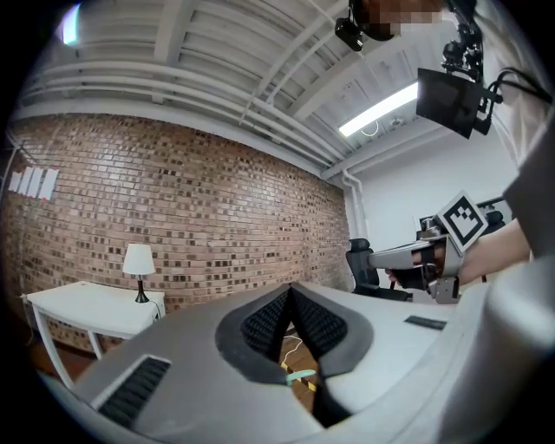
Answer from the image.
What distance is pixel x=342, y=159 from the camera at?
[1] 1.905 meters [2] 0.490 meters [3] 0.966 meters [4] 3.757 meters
[1]

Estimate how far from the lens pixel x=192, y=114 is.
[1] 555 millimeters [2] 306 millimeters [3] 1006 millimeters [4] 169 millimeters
[3]

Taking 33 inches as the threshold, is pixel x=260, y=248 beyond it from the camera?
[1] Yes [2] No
[1]

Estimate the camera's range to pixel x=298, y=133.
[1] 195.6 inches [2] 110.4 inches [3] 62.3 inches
[3]

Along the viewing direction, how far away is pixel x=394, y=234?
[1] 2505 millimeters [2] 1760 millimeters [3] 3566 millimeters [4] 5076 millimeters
[2]

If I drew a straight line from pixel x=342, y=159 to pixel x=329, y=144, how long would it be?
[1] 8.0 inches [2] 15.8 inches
[2]

